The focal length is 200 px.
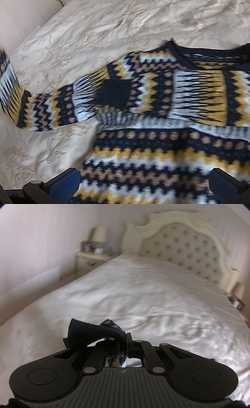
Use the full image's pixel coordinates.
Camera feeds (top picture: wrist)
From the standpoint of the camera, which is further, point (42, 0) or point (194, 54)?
point (42, 0)

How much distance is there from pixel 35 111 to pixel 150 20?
38.7 cm

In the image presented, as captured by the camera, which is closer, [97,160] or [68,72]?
[97,160]

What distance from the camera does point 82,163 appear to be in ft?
1.02

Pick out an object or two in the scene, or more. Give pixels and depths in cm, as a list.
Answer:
- bed [196, 2]: 53.6 cm

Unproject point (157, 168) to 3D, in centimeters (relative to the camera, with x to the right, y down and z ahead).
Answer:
(4.4, 9.1, 26.3)

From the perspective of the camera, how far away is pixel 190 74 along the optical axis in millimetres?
337

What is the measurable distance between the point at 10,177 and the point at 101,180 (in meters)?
0.22

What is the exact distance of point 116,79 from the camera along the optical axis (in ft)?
1.34

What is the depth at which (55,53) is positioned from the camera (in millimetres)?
602

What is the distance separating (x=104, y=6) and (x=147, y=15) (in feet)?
0.81

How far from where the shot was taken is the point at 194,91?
0.32 meters

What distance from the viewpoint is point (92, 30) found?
1.996 ft

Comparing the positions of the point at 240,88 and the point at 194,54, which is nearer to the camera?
the point at 240,88

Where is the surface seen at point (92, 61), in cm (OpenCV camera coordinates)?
(-8.1, -10.1, 48.7)

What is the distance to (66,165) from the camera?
32.7cm

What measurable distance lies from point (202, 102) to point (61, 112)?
0.885ft

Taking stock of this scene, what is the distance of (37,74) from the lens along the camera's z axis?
1.818 ft
